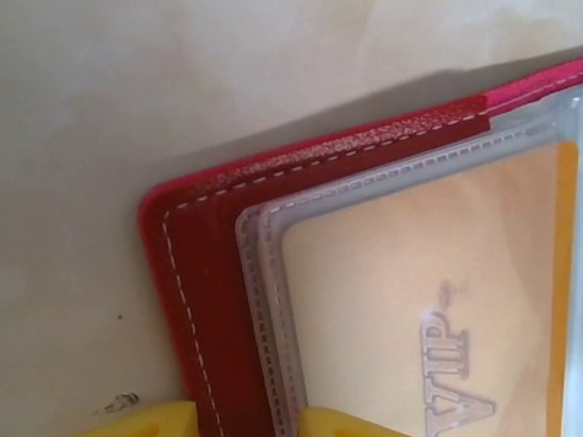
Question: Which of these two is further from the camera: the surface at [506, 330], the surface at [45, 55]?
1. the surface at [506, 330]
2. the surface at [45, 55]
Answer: 1.

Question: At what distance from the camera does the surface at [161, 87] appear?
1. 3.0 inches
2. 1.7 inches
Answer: 1.

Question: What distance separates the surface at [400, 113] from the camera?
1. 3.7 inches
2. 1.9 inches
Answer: 1.

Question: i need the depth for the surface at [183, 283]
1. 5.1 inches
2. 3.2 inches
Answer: 2.

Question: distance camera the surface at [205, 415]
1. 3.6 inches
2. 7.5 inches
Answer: 1.

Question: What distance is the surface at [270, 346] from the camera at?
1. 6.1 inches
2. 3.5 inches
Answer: 2.

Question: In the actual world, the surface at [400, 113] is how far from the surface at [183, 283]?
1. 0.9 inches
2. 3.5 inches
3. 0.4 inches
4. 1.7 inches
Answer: 4.

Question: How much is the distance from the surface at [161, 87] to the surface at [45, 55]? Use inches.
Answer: 0.6 inches

